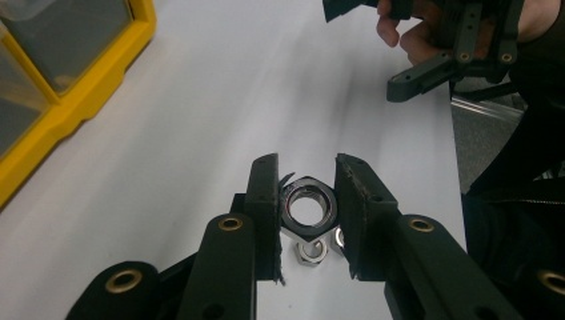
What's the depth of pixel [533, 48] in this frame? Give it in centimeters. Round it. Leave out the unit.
25
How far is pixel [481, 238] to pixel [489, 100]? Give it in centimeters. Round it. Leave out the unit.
110
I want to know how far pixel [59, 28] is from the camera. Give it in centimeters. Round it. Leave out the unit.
21
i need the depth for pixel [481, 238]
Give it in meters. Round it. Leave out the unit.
0.34
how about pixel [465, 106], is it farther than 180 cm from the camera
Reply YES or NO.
NO
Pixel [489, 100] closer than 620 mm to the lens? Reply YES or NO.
NO
